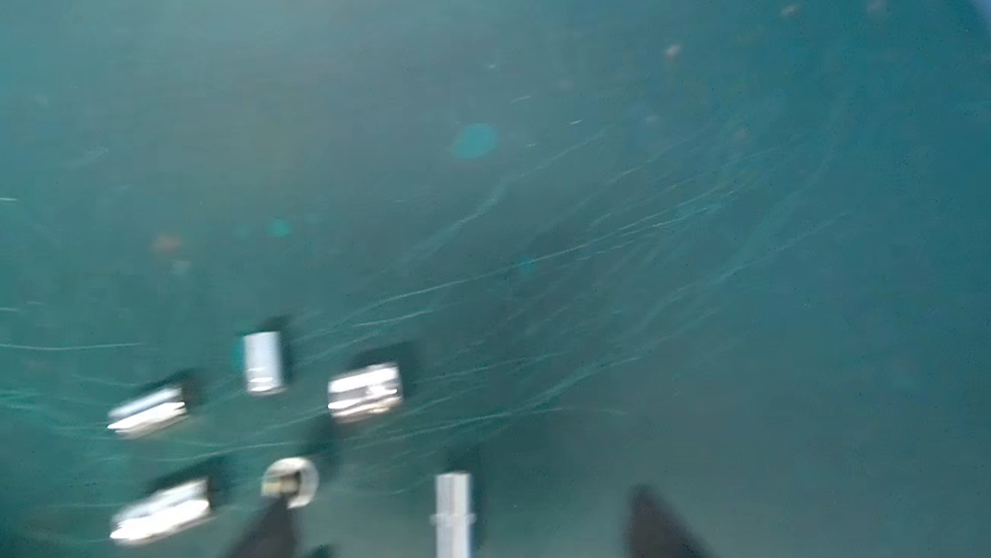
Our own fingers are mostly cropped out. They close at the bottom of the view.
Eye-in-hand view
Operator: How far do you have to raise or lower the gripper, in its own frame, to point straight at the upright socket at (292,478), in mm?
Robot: down: 59 mm
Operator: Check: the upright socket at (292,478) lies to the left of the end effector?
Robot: yep
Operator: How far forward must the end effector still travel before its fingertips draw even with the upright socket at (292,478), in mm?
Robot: 65 mm
